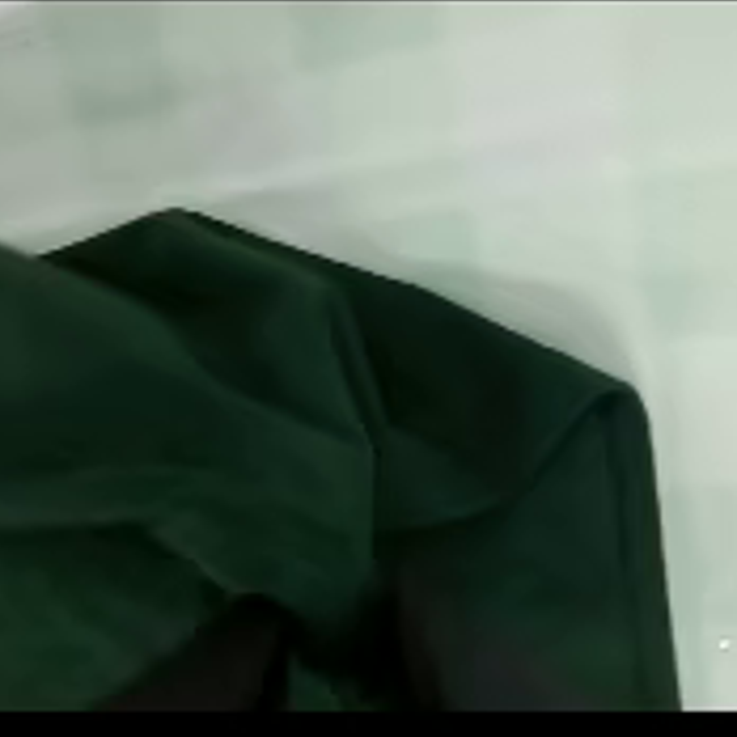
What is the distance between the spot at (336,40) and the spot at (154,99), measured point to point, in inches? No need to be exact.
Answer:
2 in
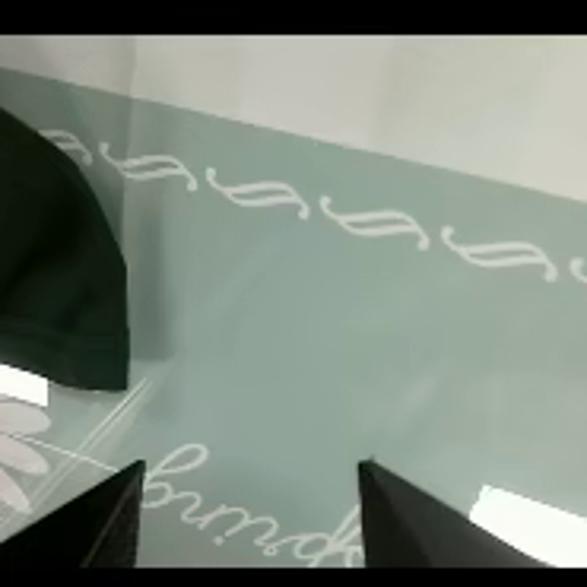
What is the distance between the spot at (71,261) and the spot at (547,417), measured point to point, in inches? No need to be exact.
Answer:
6 in
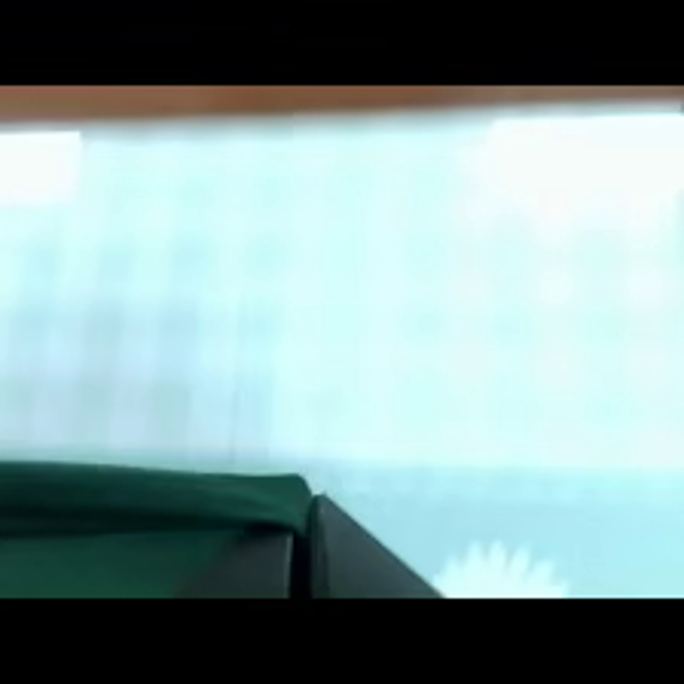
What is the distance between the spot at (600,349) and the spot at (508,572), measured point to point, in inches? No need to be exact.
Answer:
8 in
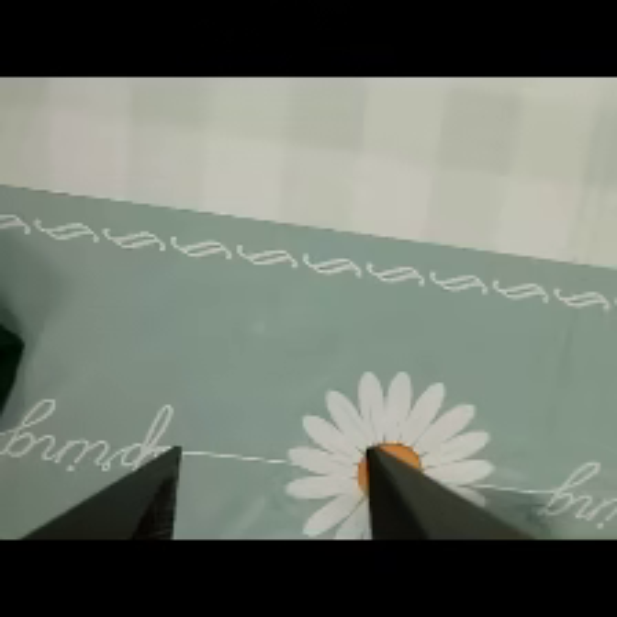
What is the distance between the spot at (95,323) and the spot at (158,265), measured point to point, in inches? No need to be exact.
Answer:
2 in
